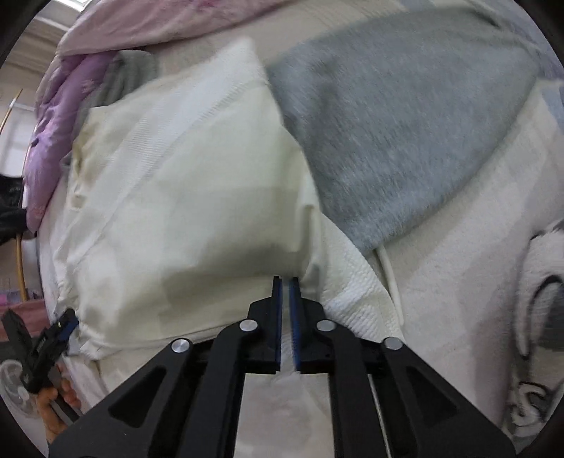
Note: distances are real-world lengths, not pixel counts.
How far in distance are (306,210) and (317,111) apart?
71 mm

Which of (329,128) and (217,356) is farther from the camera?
(329,128)

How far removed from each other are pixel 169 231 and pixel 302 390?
142mm

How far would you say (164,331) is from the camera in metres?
0.133

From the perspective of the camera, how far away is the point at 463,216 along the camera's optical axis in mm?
97

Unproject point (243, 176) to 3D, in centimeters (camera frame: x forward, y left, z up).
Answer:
(12.2, 2.2, 3.0)

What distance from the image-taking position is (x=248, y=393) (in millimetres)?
127

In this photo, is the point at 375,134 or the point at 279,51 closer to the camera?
the point at 375,134

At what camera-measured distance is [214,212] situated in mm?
123

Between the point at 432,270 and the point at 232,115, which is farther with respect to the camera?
the point at 232,115

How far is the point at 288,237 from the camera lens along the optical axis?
4.51 inches

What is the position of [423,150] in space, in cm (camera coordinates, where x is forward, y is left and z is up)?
(10.6, -8.8, 4.8)

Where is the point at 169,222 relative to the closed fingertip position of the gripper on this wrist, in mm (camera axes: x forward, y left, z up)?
(5, 78, 41)

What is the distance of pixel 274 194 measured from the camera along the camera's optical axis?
0.118 m

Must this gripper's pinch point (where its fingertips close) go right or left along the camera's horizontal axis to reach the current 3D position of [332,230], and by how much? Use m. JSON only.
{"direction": "right", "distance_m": 0.026}

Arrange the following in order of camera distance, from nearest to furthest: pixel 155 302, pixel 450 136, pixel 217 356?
1. pixel 217 356
2. pixel 450 136
3. pixel 155 302

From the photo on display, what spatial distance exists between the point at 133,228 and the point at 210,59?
18.1 cm

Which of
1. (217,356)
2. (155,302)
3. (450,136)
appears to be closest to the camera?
(217,356)

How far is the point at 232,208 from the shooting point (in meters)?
0.119

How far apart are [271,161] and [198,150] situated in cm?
5.6

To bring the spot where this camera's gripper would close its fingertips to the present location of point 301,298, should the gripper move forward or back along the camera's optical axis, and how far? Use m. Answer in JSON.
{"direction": "back", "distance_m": 0.033}

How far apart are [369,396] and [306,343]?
1.32 inches

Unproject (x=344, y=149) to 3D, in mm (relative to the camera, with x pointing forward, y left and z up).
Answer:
(122, -39, 48)

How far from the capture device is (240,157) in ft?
0.412

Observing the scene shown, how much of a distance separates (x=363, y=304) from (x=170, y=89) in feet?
0.810

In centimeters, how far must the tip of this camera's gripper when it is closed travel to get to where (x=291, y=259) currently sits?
2.5

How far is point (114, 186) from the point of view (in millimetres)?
160
